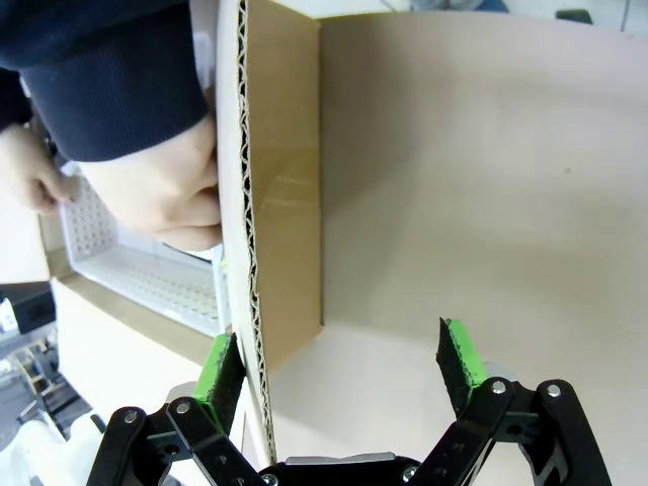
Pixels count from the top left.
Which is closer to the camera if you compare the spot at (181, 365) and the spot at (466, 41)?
the spot at (466, 41)
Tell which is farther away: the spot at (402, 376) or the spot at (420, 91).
the spot at (402, 376)
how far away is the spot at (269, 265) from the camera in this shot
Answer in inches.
9.1 in
